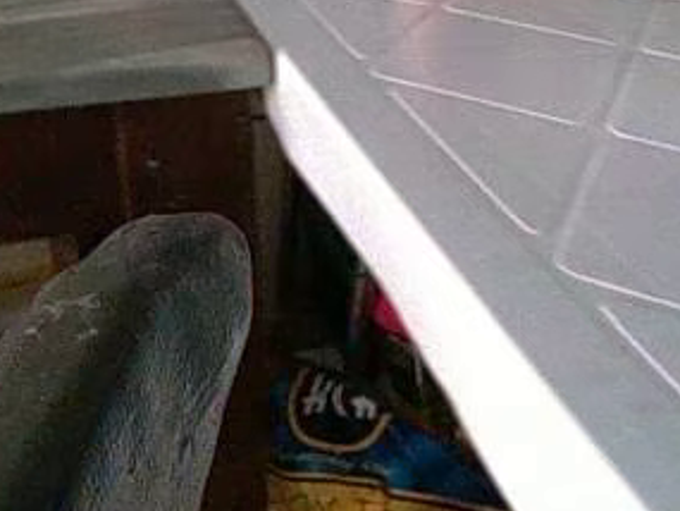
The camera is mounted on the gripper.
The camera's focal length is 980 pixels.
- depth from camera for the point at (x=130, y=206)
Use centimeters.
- about 47.3 cm
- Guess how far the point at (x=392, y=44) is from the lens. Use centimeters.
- about 44.4 cm
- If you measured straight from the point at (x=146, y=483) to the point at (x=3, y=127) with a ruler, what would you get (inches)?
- about 14.9 in
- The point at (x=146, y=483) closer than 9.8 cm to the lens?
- yes
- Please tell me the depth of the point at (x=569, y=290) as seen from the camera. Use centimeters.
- about 26.5 cm
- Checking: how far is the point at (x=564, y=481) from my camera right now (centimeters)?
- about 22.4 cm
